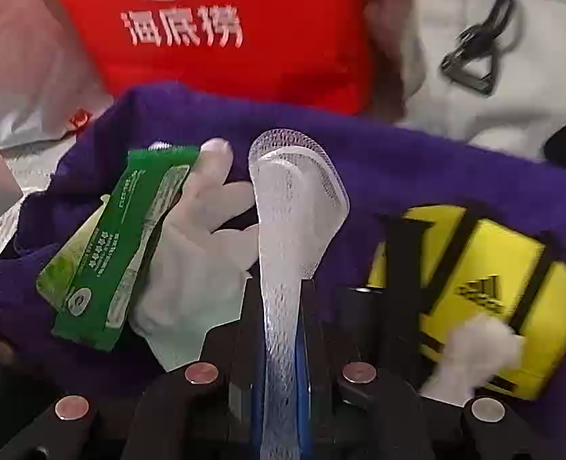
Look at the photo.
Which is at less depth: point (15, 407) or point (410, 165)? Should be point (15, 407).
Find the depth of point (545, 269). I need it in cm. Around 17 cm.
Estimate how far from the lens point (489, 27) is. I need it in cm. That's 18 cm.
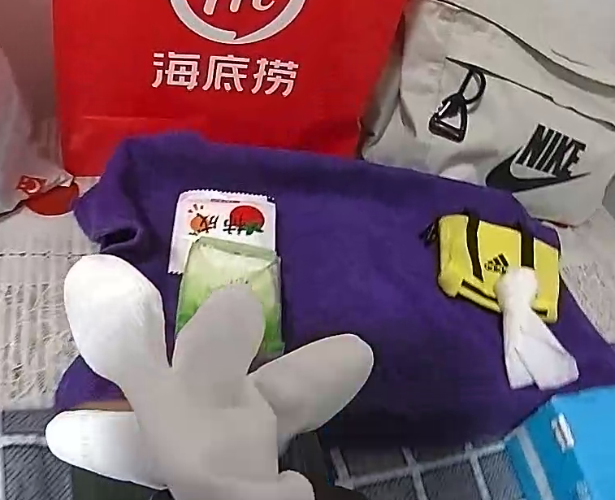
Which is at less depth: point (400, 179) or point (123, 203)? Should be point (123, 203).
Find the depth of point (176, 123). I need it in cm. Around 34 cm.
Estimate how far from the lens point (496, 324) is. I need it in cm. That's 34 cm.
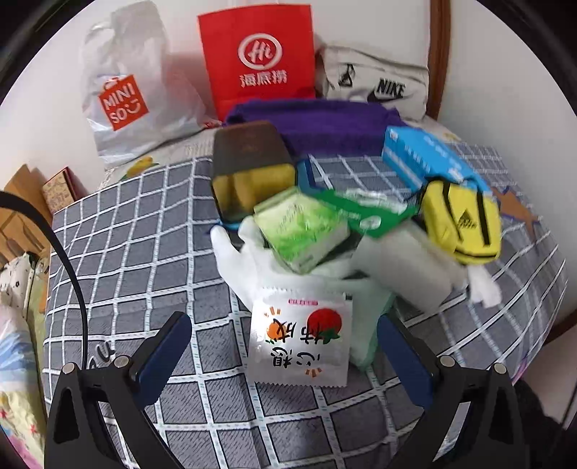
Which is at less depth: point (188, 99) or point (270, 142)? Should be point (270, 142).
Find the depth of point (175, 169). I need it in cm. Around 28 cm.
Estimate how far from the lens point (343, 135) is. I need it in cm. That's 28 cm.
